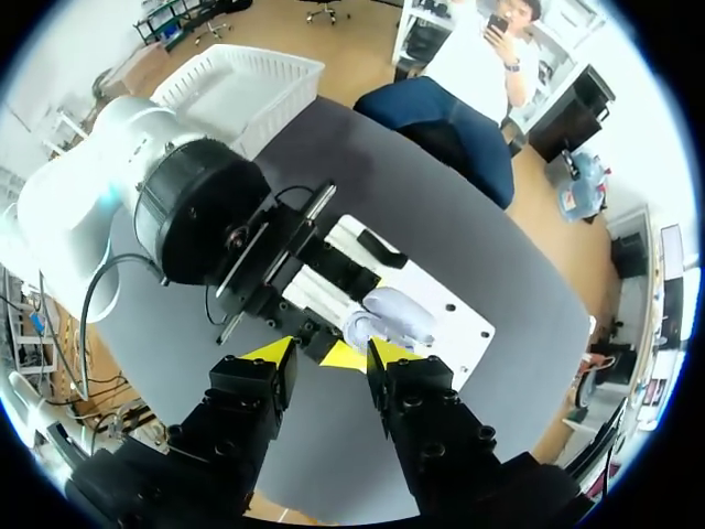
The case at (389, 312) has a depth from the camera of 125 mm.
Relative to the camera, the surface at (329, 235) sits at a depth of 315 mm.
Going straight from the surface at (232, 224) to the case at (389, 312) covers 93 mm.
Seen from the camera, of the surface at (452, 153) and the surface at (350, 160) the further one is the surface at (452, 153).
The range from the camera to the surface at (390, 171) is 347 mm.
